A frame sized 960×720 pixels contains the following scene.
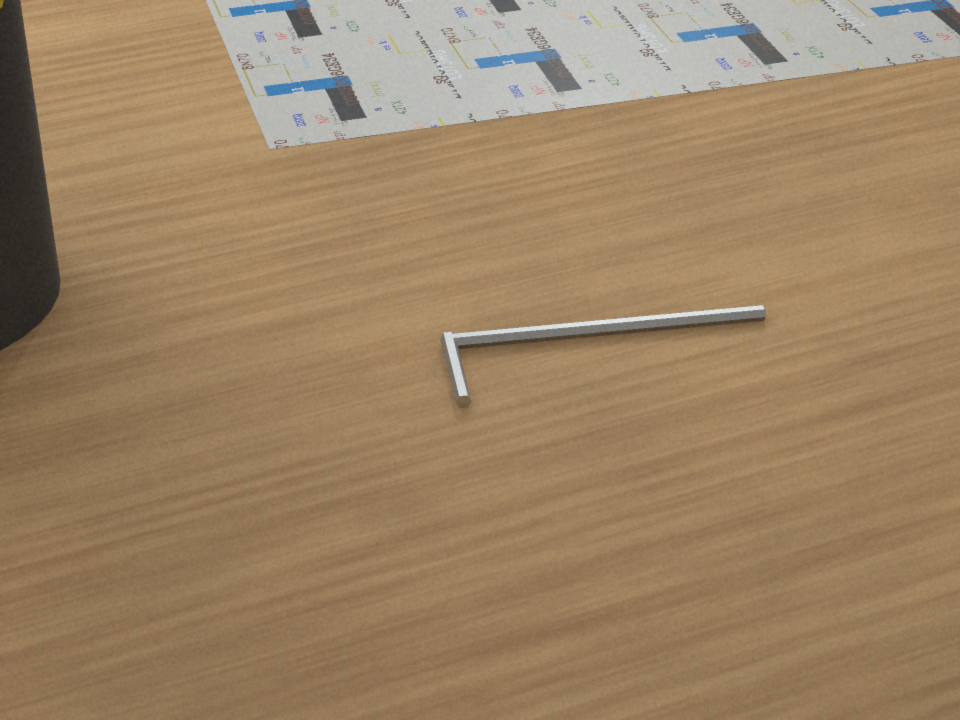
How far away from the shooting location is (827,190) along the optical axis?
2.018ft

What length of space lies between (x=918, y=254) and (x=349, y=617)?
21.4cm

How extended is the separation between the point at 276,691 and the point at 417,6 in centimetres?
36.8

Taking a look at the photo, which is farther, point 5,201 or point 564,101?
point 564,101

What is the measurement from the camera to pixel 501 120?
66.2cm

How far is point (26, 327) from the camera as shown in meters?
0.555

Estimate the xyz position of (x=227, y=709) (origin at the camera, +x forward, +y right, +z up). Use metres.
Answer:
(0.425, -0.051, -0.070)

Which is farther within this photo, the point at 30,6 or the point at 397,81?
the point at 30,6

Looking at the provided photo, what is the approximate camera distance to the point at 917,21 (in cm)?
72.1

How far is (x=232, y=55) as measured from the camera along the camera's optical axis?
71.0cm

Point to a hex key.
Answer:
[579, 331]

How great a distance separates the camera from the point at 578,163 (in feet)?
2.081

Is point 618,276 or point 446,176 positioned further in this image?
point 446,176

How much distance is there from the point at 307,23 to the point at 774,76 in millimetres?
164

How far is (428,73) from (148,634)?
29.5cm

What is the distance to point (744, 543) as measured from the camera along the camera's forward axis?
18.46 inches

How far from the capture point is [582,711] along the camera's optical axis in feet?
1.385

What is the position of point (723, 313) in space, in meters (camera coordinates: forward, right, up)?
(0.549, 0.063, 0.012)
